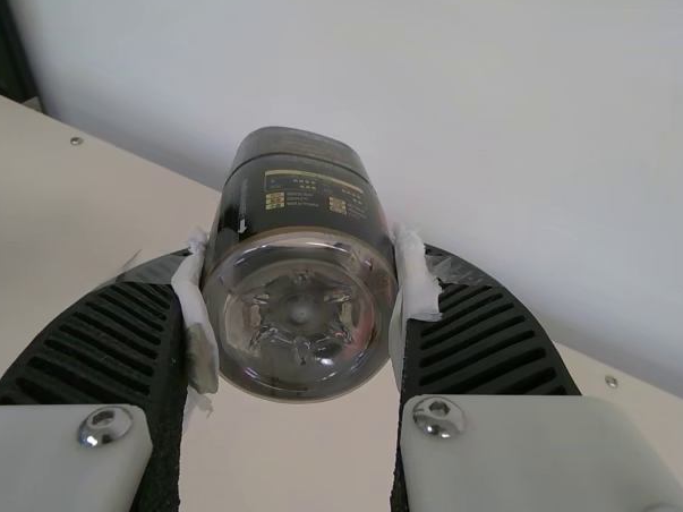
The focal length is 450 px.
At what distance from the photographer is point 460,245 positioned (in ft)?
1.73

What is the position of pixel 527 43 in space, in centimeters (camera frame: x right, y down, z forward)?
(15.2, -17.4, 36.3)

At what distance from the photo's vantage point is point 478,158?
1.463 ft

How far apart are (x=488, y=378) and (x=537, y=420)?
0.58 inches

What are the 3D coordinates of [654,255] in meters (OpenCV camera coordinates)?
(0.316, -0.001, 0.450)

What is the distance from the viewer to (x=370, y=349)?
0.393 feet

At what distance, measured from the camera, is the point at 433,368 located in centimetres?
8.0

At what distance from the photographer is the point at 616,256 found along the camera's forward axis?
466mm

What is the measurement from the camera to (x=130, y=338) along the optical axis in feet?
0.28

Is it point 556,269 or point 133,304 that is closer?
point 133,304

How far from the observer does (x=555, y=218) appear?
0.46 m

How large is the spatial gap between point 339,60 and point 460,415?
1.385ft

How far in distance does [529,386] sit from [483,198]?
0.42 meters

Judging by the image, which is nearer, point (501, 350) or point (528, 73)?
point (501, 350)

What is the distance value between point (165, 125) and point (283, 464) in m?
0.43

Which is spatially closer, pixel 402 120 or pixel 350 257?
pixel 350 257

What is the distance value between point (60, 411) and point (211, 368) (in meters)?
0.04

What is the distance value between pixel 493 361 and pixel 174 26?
51.1 cm

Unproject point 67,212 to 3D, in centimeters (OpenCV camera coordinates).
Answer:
(-30.1, -4.8, 48.0)

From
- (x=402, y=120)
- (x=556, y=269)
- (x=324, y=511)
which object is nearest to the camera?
(x=324, y=511)

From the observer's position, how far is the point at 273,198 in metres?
0.12

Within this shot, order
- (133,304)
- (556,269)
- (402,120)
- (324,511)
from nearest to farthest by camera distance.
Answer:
(133,304) → (324,511) → (402,120) → (556,269)

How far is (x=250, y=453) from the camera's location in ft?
1.21
